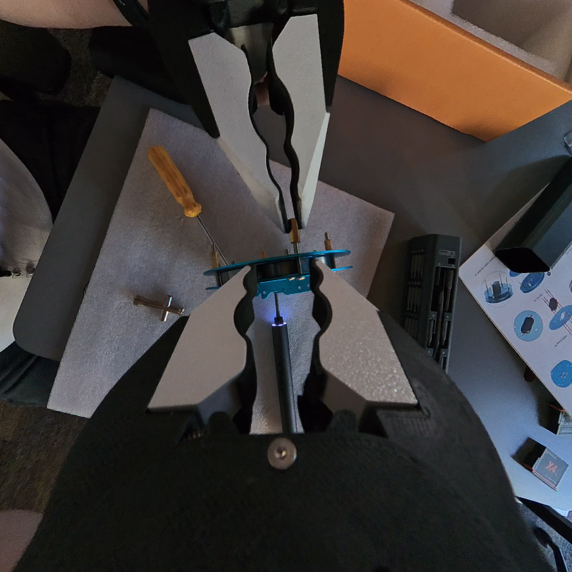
Depth of pixel (377, 525) from the viewer, in cm? Return JSON.
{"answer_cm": 4.1}

camera to pixel (3, 207) distance pls
I need it in cm. Return JSON.
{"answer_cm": 25.3}

is the camera less than 20 centimeters away from pixel (471, 145)
Return JSON.
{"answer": false}

How far into the scene is pixel (206, 112), counting from the camera, in cm? Return JSON.
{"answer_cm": 12.3}

So how far away from us is pixel (244, 402) in this picture, in cm? Return JSON.
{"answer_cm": 7.6}

Between pixel (471, 145) and pixel (244, 402), how far is it, in cm? Return JSON.
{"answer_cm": 38.9}

distance camera pixel (404, 121)
I need it in cm. Return JSON.
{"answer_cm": 28.1}

